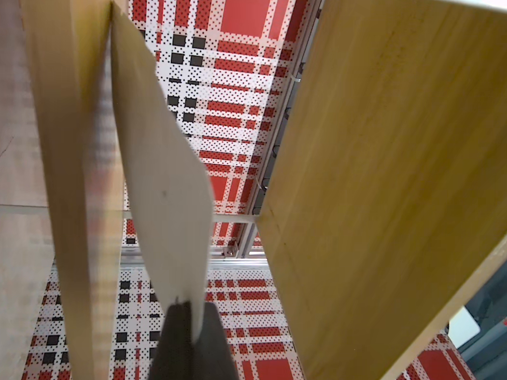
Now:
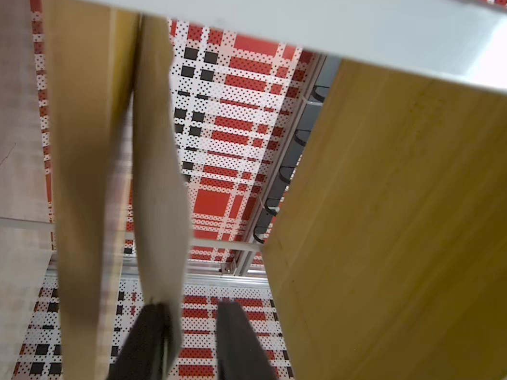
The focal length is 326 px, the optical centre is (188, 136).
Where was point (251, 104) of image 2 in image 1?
[241, 86]
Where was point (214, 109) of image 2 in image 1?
[206, 94]
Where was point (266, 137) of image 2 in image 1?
[258, 118]
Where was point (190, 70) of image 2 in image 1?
[180, 57]
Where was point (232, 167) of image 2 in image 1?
[227, 150]
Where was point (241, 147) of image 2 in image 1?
[234, 130]
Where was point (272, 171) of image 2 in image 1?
[266, 151]
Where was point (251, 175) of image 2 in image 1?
[247, 157]
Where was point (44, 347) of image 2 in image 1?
[55, 338]
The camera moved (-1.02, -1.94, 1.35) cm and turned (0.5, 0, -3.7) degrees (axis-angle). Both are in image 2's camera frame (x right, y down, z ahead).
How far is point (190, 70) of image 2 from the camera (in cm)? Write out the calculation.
Match in image 1: (180, 57)
Lens distortion: small, but non-square pixels can throw off triangulation
Depth ≈ 55.5 cm
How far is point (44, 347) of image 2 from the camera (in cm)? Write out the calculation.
Match in image 1: (55, 338)
Lens distortion: small, but non-square pixels can throw off triangulation
Depth ≈ 64.0 cm
